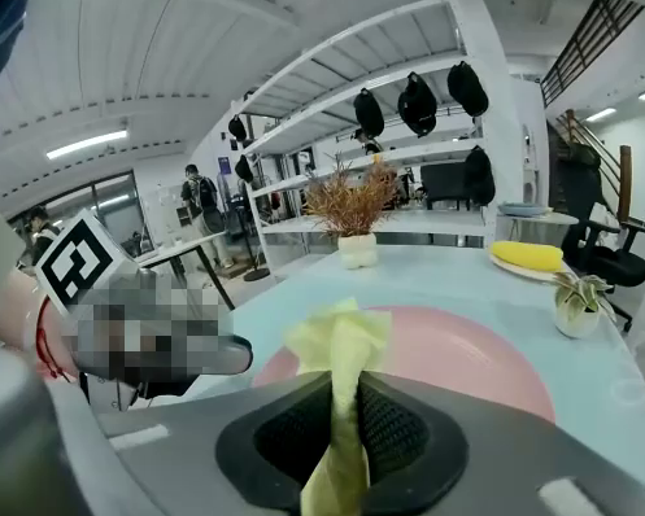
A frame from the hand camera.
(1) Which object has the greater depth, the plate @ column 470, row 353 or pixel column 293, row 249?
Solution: Pixel column 293, row 249
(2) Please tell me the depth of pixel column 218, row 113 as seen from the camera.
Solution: 272 cm
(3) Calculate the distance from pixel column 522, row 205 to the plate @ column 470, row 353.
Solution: 101 cm
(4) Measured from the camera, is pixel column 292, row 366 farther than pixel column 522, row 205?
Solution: No
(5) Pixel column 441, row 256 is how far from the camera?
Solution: 43 cm
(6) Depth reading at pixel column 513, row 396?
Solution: 9 cm
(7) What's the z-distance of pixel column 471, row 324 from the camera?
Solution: 17 cm
